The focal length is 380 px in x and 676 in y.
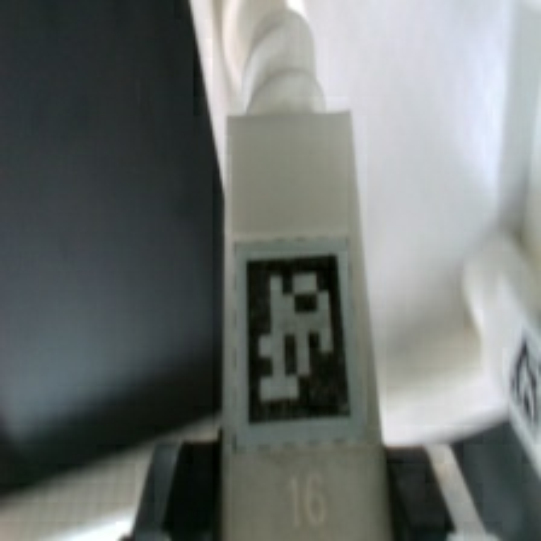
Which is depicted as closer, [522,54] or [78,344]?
[522,54]

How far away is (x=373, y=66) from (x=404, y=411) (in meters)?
0.114

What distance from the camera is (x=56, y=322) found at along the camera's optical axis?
21.5 centimetres

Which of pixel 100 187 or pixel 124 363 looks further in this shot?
pixel 124 363

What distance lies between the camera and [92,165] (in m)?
0.188

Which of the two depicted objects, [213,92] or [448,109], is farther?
[448,109]

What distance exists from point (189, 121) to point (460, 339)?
0.171 meters

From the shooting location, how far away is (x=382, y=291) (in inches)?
9.15

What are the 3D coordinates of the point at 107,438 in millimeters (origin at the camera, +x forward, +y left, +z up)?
(245, 107, -62)

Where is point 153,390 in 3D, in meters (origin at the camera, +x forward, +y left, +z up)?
(0.238, 0.076, -0.043)

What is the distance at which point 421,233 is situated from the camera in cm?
22.2

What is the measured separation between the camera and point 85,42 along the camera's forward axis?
170 mm

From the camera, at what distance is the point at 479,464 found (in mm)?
300

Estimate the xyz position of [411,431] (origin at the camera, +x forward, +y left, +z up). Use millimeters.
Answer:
(230, -82, -56)

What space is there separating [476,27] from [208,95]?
0.430 feet

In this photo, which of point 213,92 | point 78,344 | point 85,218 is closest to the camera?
point 213,92

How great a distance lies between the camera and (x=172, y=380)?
23.7cm

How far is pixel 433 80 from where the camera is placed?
193mm

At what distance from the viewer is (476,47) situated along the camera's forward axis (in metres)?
0.190

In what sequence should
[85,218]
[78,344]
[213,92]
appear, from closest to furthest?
[213,92] → [85,218] → [78,344]

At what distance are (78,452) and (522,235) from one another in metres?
0.282

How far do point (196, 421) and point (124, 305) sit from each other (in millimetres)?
64

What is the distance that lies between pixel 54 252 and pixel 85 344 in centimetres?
3.7
